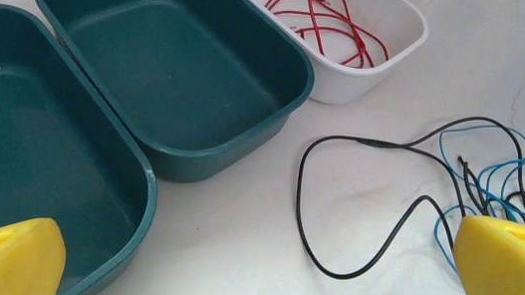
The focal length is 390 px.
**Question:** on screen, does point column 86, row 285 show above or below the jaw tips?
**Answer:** below

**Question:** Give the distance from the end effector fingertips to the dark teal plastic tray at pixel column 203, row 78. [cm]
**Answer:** ~29.8 centimetres

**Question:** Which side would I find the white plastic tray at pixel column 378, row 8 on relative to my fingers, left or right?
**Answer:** right

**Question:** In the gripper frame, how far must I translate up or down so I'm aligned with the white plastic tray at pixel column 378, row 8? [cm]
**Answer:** down 3.8 centimetres

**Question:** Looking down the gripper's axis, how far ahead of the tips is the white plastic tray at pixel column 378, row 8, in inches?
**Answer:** ~15.2 inches

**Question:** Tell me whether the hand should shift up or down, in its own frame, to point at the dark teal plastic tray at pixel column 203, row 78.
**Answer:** down

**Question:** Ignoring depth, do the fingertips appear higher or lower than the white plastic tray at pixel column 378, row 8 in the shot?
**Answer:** lower

